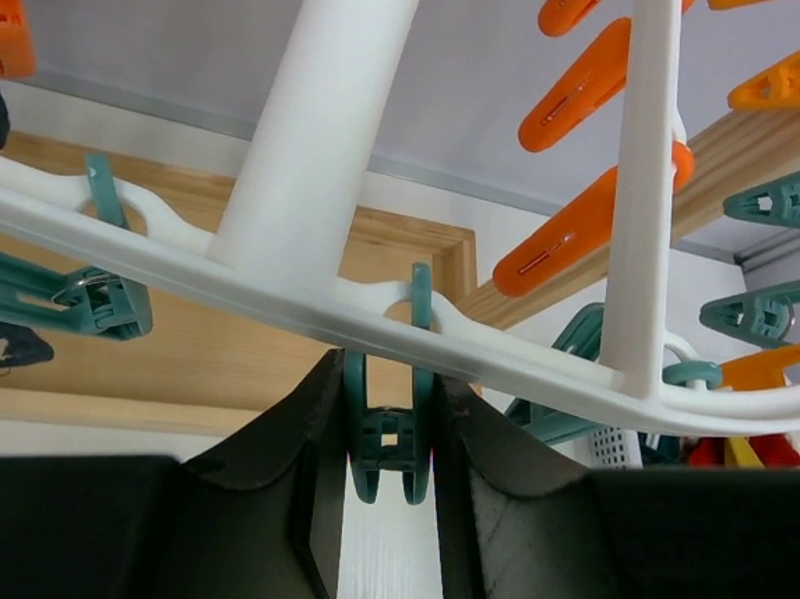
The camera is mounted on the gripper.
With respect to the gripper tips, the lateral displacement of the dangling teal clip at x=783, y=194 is 170 mm right.
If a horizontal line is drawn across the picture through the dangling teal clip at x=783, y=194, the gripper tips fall below it.
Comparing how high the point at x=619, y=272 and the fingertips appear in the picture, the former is higher.
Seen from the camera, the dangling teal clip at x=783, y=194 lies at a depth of 231 mm.
